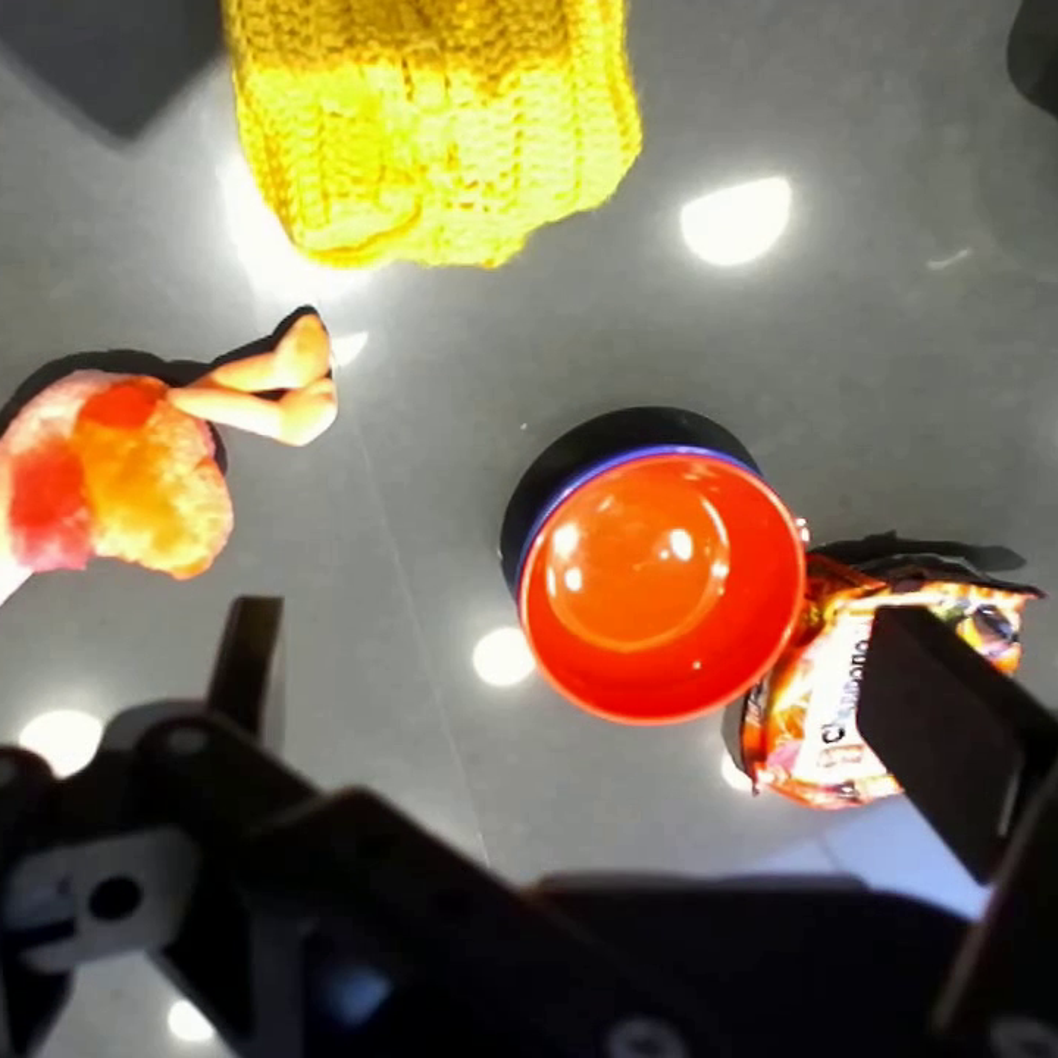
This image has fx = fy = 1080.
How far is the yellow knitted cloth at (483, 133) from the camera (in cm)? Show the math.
True size ≈ 16.8 cm
Edge pixels: (241, 133), (641, 133)
Size in the image = 641 - 241 = 400 px
Depth = focal length · true size / size in the image = 1080 · 16.8 / 400 = 45.4 cm
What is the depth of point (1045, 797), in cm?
10.1
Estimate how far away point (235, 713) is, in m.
0.12
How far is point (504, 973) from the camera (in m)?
0.07
